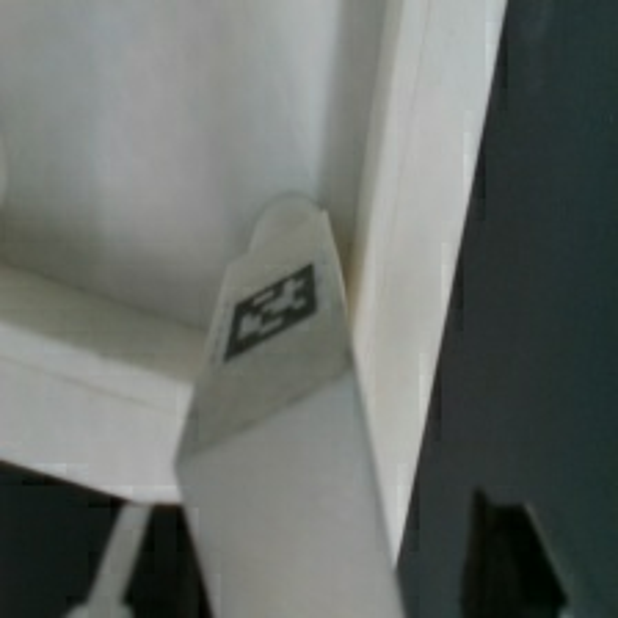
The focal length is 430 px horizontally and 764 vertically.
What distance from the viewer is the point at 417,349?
0.138m

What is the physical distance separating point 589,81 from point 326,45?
0.093m

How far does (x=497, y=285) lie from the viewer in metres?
0.167

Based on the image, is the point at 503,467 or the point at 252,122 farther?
the point at 503,467

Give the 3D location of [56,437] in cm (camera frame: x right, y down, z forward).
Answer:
(-8.2, 2.4, 14.0)

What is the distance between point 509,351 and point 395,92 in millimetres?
85

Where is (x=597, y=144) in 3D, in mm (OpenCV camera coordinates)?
(103, -33, 158)

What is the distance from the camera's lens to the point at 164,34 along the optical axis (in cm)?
14.3

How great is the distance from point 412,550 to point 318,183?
9.9 centimetres

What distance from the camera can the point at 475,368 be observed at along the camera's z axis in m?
0.173

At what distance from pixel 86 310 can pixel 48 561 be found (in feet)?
0.248

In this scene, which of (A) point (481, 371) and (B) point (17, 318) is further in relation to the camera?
(A) point (481, 371)

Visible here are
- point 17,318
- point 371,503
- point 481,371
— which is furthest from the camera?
point 481,371

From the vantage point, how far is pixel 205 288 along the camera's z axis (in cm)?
15.9

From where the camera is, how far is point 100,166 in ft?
0.492

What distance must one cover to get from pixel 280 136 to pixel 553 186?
100 mm

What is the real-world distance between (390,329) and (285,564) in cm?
7.2

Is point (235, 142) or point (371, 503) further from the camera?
point (235, 142)

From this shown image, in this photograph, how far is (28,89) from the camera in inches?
5.68

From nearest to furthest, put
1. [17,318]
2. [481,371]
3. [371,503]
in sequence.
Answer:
[371,503], [17,318], [481,371]

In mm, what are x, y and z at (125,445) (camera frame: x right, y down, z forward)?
(-61, 26, 142)

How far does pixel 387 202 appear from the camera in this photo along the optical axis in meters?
0.129

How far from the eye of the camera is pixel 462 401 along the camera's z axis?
176 millimetres
